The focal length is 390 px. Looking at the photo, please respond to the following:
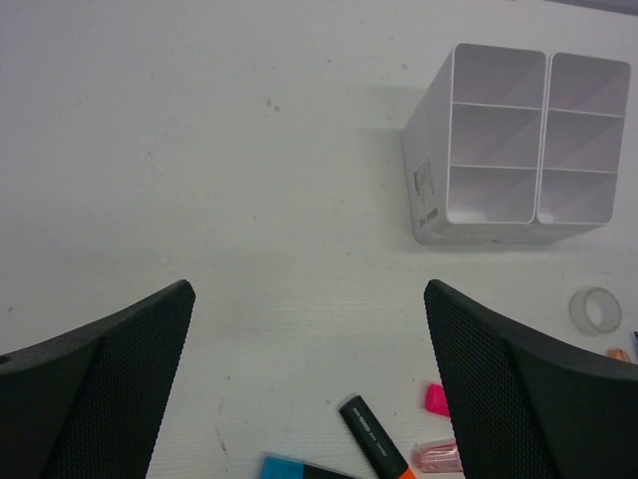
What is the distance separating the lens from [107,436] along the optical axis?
91mm

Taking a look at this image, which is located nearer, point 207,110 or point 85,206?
point 85,206

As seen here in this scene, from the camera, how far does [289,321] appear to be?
1.212ft

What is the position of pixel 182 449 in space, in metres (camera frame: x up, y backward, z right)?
(-0.173, -0.321, -0.119)

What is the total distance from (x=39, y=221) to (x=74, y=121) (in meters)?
0.108

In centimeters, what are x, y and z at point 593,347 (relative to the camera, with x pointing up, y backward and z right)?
(-11.6, -42.5, 29.7)

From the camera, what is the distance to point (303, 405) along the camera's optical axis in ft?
1.147

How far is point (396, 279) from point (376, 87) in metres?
0.238

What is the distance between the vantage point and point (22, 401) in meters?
0.067

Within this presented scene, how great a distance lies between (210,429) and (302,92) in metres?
0.361

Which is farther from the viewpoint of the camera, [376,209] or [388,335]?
[376,209]

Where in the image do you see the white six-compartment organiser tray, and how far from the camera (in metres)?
(429,191), 0.384 metres

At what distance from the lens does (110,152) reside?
0.383 m

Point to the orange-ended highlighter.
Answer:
(374,434)

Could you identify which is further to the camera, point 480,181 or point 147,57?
point 147,57

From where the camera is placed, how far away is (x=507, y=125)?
37.6cm

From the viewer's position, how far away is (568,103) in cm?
40.5

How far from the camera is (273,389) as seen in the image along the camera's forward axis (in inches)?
13.73

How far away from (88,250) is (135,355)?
29.9cm
